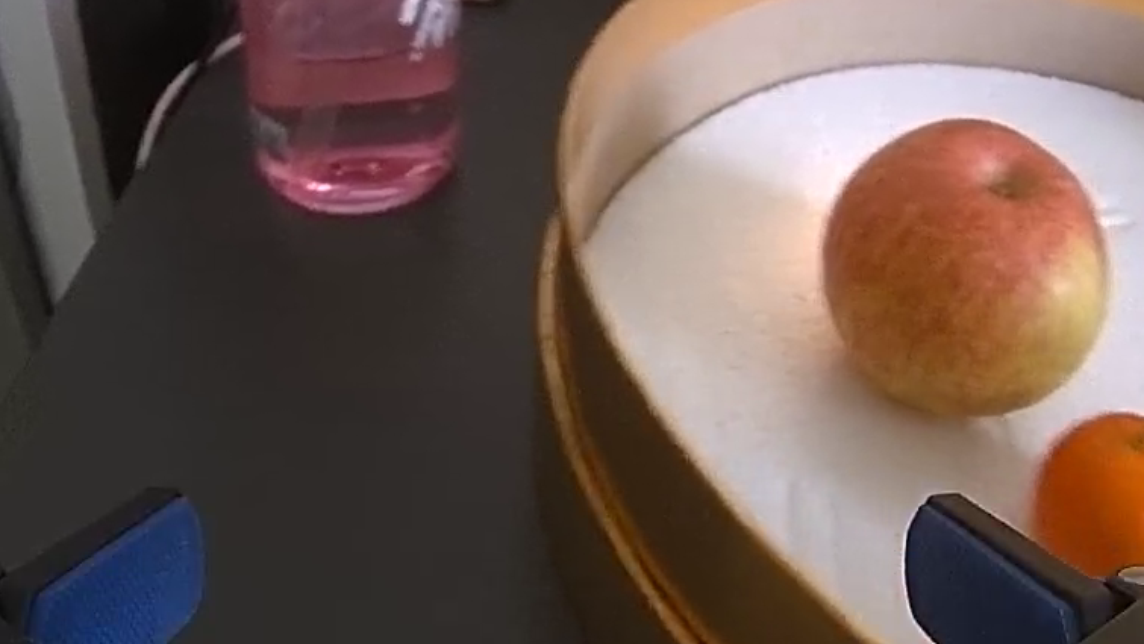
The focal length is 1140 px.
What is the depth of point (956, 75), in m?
0.437
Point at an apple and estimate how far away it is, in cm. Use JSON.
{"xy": [964, 244], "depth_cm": 26.3}
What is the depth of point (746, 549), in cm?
19.0
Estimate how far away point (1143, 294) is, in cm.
34.5
